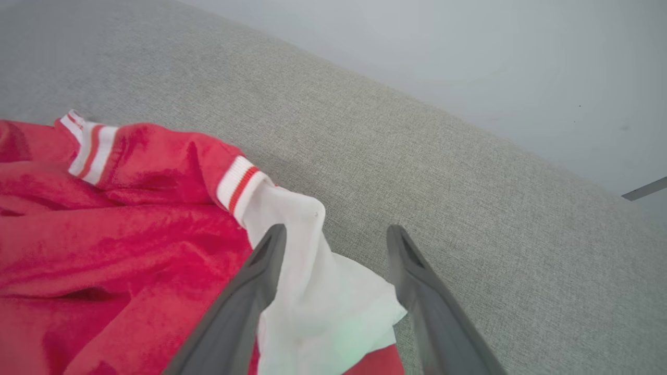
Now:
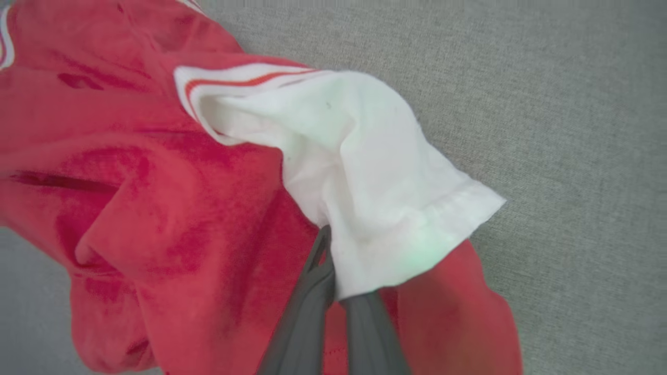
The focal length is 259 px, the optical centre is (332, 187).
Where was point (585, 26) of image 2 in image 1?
[611, 314]
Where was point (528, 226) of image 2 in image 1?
out of view
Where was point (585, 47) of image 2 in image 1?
[610, 338]
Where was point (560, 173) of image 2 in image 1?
out of view
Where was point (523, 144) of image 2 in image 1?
out of view
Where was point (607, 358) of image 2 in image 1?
out of view
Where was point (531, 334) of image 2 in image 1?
out of view
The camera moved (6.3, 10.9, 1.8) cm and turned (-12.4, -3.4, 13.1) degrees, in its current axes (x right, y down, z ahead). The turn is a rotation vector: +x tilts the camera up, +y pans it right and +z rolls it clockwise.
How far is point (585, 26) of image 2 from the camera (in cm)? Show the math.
Match in image 1: (611, 314)
Lens distortion: too large to triangulate
Depth ≈ 15.7 cm
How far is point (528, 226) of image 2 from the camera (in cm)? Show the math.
Match in image 1: out of view, so can't triangulate
Depth ≈ 13.4 cm
